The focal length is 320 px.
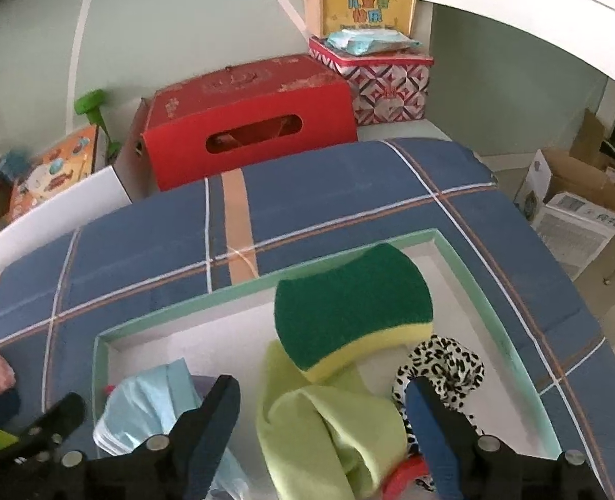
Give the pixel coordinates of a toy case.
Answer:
(360,2)

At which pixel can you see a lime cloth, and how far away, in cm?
(314, 428), 15.1 cm

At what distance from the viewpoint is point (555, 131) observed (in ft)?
3.203

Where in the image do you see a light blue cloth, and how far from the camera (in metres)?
(145, 408), 0.146 metres

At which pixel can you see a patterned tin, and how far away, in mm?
[386, 74], 509 mm

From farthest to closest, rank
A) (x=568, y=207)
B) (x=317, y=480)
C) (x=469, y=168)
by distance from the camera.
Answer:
(x=568, y=207) → (x=469, y=168) → (x=317, y=480)

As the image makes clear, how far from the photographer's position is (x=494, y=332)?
0.190 m

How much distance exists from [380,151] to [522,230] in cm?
19.6

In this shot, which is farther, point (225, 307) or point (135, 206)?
point (135, 206)

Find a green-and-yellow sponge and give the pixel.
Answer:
[355, 305]

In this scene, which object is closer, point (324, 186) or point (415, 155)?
point (324, 186)

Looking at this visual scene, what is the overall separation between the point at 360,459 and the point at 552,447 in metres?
0.133

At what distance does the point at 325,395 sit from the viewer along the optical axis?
0.157 m

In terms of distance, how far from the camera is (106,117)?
1.818 feet

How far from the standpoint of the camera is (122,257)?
0.302 metres

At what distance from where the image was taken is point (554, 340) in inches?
7.64

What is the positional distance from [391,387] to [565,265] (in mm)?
585

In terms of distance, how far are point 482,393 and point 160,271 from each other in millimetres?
295

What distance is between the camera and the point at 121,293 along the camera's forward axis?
0.886 ft

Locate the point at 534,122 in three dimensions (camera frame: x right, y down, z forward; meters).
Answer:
(0.856, -0.536, 0.922)

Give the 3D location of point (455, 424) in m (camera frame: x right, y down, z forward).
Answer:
(0.042, 0.048, 0.072)

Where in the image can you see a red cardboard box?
(248,115)

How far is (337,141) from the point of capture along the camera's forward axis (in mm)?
499
